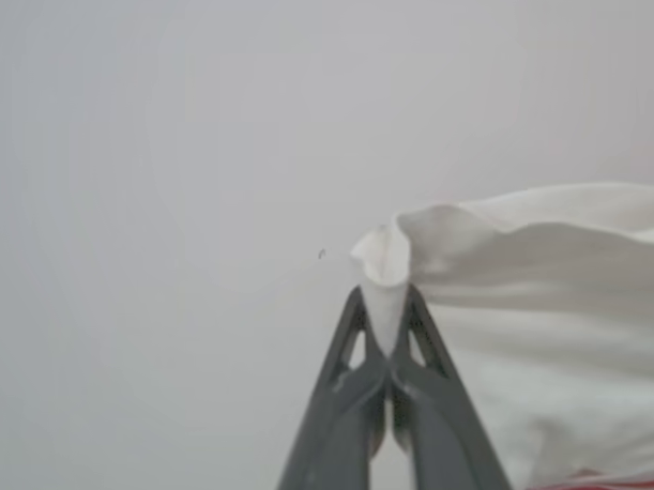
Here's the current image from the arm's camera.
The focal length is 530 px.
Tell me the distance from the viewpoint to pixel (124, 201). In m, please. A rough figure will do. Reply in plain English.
The range from the camera to pixel (124, 201) is 0.36 metres.
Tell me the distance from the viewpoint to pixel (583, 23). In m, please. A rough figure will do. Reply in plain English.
The range from the camera to pixel (583, 23) is 0.34 metres.
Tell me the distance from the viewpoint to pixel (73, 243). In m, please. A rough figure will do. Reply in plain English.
The range from the camera to pixel (73, 243) is 0.37 metres.
